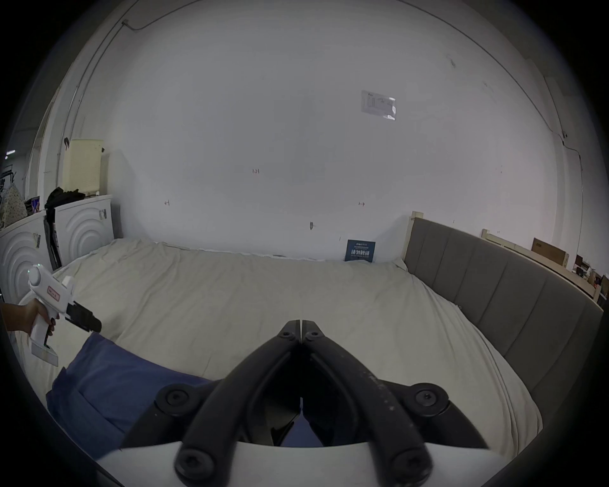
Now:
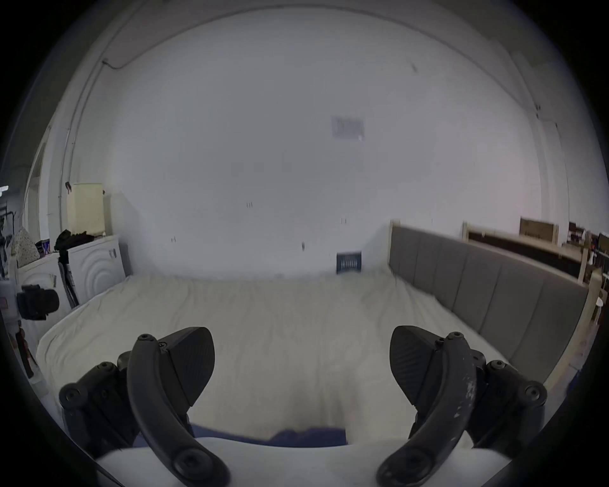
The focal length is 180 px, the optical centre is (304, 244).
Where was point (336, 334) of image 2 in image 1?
[344, 340]
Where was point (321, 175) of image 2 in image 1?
[343, 149]
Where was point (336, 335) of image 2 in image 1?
[343, 340]
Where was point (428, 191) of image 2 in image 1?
[454, 188]
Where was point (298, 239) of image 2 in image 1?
[307, 216]
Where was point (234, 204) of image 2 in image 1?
[239, 168]
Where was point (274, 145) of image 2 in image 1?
[293, 108]
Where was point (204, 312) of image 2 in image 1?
[184, 288]
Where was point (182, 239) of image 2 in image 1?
[176, 203]
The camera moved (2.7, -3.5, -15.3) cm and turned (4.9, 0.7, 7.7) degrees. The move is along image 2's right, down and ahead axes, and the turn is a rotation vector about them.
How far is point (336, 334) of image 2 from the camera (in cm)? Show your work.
Match in image 1: (344, 340)
Lens distortion: too large to triangulate
Depth by eye ~ 55.5 cm
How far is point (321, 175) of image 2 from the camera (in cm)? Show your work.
Match in image 1: (343, 149)
Lens distortion: too large to triangulate
Depth by eye ~ 109.3 cm
